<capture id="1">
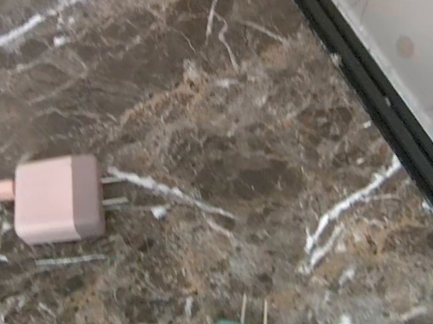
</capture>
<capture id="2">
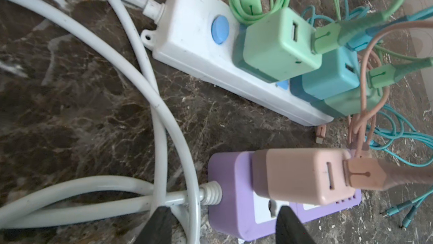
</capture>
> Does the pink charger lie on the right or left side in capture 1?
Left
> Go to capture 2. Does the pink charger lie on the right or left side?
Right
